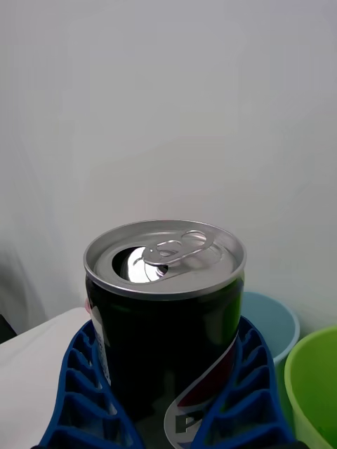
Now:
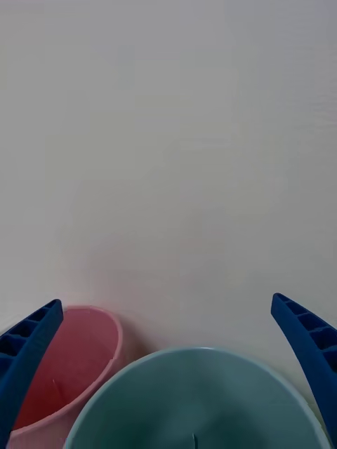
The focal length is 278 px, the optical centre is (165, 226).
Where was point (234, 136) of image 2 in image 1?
[258, 155]
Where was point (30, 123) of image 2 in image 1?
[135, 146]
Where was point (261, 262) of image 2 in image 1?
[274, 230]
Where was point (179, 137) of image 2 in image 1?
[227, 156]
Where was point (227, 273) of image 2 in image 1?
[255, 239]
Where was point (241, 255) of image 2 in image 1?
[263, 226]
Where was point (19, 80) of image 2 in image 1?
[131, 121]
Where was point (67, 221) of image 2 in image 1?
[154, 209]
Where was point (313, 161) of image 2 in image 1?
[300, 169]
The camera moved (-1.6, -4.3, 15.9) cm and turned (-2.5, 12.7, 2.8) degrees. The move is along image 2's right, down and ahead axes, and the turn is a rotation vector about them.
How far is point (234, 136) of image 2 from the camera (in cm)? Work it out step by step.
Same point in image 1: (258, 155)
Lens distortion: small
With the camera's turn undone = (258, 155) rotated by (2.5, -12.7, -2.8) degrees = (190, 143)
Disparity in x = 190 - 234 = -44 px
Pixels from centre = 190 - 165 = 25 px
Depth = (focal length * move right - pixels from centre * move ahead) / disparity = (278 * (-1.6) - 25 * 15.9) / (-44) = (-444.8 - 397.5) / (-44) = -842.3 / (-44) = 19.1 cm
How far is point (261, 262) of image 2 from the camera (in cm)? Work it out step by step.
Same point in image 1: (274, 230)
Lens distortion: small
With the camera's turn undone = (274, 230) rotated by (2.5, -12.7, -2.8) degrees = (207, 214)
Disparity in x = 207 - 261 = -54 px
Pixels from centre = 207 - 165 = 42 px
Depth = (focal length * move right - pixels from centre * move ahead) / disparity = (278 * (-1.6) - 42 * 15.9) / (-54) = (-444.8 - 667.8) / (-54) = -1112.6 / (-54) = 20.6 cm
